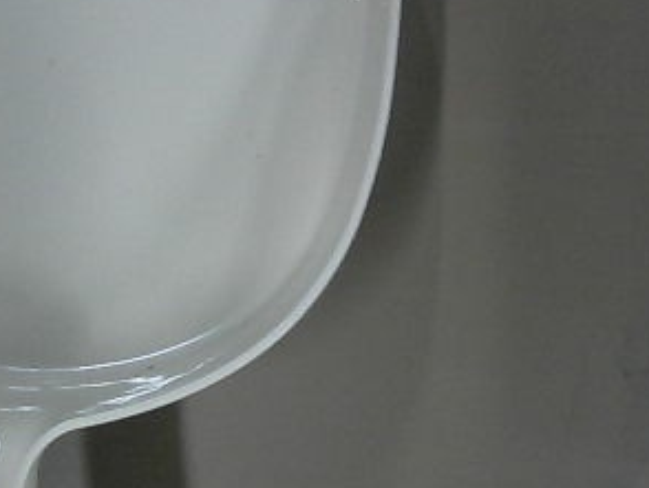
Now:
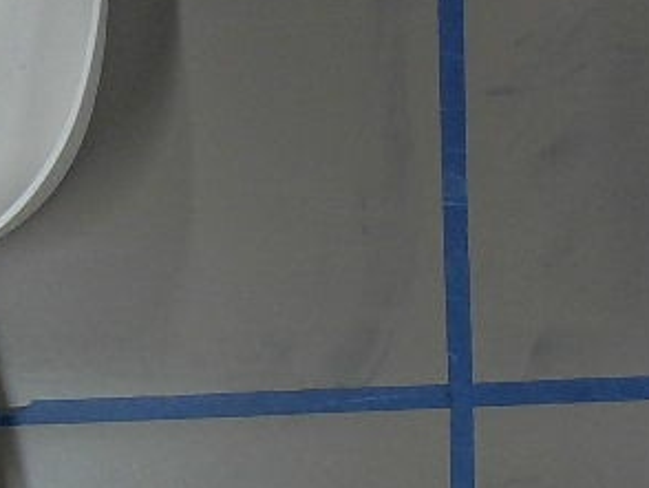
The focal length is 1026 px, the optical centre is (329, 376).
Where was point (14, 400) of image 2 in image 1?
out of view
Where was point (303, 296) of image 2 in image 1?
[549, 446]
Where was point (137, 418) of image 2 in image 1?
out of view
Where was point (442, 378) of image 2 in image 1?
out of view
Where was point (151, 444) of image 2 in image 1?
out of view
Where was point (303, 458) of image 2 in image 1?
out of view
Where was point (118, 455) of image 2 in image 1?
out of view
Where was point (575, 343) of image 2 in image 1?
out of view
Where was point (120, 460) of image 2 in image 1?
out of view
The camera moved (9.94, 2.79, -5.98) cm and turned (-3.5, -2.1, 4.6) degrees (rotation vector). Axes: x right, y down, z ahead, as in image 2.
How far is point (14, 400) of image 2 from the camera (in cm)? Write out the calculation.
Match in image 1: out of view, so can't triangulate
Estimated depth ≈ 41.4 cm
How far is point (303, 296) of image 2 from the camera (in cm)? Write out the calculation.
Match in image 1: (549, 446)
Lens distortion: small
Corrected for the turn = (549, 446) rotated by (3.5, 2.1, -4.6) degrees = (591, 364)
Parallax in x = 591 - 303 = 288 px
Pixels from centre = 591 - 329 = 262 px
Depth = (focal length · move right - pixels from centre · move ahead) / parallax = (1026 · 9.94 - 262 · (-5.98)) / 288 = (10198.44 - (-1566.76)) / 288 = 11765.2 / 288 = 40.9 cm
